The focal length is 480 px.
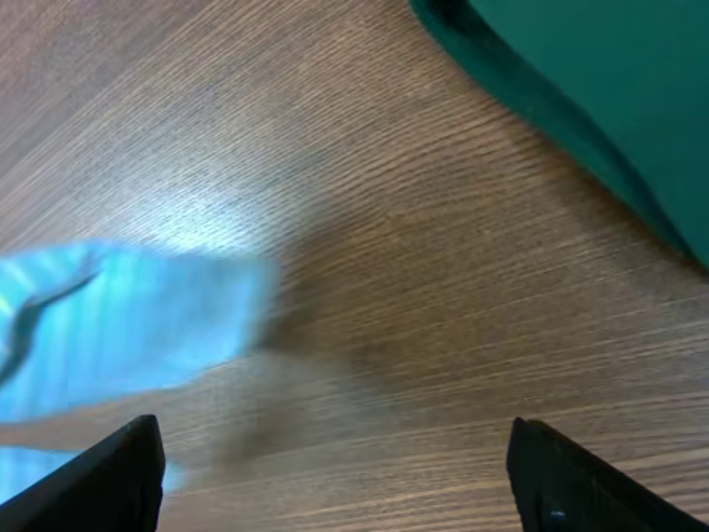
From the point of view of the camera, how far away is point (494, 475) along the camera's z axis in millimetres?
219

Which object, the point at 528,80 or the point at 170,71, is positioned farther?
the point at 170,71

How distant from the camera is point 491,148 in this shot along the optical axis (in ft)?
0.659

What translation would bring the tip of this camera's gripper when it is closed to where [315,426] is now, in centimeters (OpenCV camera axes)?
(-1.9, 5.1, 15.9)

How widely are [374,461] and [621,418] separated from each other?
0.379ft

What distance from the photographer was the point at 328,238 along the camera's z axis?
23.6 cm

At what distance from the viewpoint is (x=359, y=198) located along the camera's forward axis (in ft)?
0.744

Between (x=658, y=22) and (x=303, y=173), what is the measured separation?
0.500 ft

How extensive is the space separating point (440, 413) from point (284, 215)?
0.404ft

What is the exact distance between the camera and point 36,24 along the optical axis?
29.7 centimetres

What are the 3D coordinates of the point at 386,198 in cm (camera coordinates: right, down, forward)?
(1.5, -3.1, 22.2)

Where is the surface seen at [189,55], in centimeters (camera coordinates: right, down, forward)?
(-8.8, -11.3, 25.4)

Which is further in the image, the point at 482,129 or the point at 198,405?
the point at 198,405

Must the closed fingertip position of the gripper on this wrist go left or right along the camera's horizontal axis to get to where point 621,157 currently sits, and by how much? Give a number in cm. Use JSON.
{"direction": "right", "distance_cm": 9.1}

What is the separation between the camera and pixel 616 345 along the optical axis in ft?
0.630

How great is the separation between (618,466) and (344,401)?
12.4 cm

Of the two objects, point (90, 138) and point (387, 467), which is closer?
point (387, 467)

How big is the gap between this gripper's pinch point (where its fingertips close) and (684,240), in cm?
12.9

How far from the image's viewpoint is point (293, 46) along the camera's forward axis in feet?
0.754

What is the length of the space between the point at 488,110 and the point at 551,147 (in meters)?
0.030

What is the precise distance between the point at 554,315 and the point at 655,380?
0.144ft

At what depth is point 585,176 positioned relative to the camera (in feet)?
0.619

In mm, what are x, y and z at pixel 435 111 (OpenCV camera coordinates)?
(35, -67, 208)

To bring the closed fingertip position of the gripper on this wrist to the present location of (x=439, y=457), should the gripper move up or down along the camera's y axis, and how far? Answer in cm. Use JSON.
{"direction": "down", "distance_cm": 5.7}

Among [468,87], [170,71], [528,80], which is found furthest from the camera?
[170,71]

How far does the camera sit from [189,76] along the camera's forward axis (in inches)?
10.08

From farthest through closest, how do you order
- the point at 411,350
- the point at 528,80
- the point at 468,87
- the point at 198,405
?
1. the point at 198,405
2. the point at 411,350
3. the point at 468,87
4. the point at 528,80
